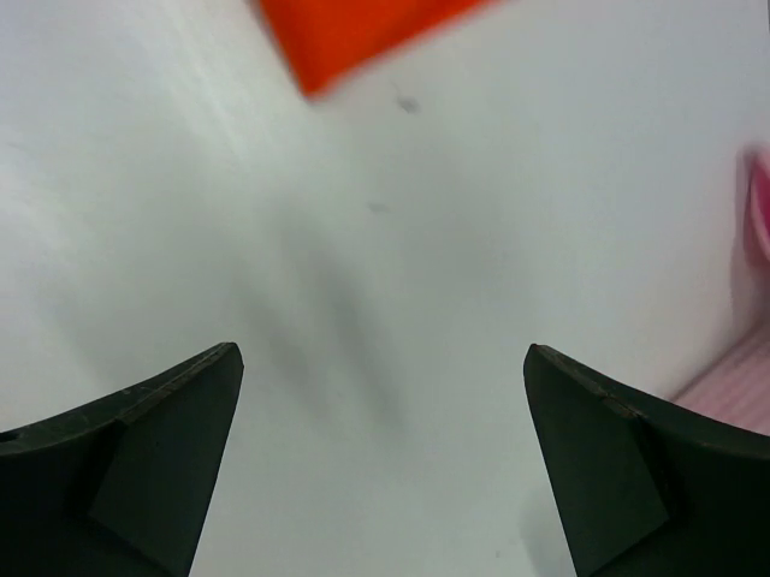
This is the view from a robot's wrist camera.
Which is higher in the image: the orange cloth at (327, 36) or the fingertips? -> In the image, the orange cloth at (327, 36) appears higher than the fingertips.
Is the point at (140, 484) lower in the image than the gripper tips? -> Yes.
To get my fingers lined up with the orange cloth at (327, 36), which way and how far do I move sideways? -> Something like 2.8 centimetres to the left.
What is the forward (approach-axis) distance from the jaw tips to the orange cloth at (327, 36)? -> 17.0 centimetres.
